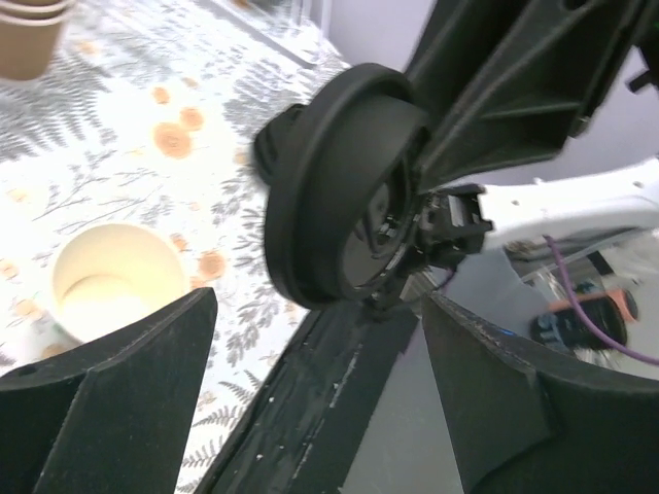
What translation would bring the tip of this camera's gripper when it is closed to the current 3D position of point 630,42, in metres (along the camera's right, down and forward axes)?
(0.123, -0.100, 0.007)

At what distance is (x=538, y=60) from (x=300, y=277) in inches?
4.78

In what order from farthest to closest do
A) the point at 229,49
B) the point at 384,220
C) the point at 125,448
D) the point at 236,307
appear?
the point at 229,49
the point at 236,307
the point at 384,220
the point at 125,448

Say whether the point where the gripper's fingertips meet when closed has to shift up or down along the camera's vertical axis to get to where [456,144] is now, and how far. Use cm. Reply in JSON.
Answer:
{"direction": "up", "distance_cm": 5.7}

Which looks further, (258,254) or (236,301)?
(258,254)

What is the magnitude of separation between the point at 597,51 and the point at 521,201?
315mm

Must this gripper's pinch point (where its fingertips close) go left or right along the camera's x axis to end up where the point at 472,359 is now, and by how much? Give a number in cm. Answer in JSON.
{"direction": "right", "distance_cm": 3.9}

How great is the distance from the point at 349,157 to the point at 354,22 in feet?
2.180

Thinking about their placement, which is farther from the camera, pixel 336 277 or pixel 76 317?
pixel 76 317

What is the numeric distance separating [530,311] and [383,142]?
757mm

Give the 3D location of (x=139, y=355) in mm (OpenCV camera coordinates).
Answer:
(-40, 23, 88)

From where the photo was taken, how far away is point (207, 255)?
407 mm

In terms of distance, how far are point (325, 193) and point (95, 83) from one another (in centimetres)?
39.4

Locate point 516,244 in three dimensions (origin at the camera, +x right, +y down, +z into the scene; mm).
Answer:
(378, -12, 780)

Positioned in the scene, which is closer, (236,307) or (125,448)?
(125,448)

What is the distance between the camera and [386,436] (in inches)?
18.25

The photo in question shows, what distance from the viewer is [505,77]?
0.462 ft

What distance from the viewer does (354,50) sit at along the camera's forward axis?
0.701m

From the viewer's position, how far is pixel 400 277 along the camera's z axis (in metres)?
0.556

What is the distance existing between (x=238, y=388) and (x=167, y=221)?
0.573 feet

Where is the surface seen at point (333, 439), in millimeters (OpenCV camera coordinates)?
(12, 198, 421)

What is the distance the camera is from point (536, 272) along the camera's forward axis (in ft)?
2.593

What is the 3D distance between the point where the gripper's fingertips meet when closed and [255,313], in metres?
0.281

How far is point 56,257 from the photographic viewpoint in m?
0.246

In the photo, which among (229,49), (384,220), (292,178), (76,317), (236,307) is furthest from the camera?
(229,49)

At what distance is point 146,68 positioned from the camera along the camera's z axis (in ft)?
1.439

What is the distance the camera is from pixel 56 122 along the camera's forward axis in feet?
1.190
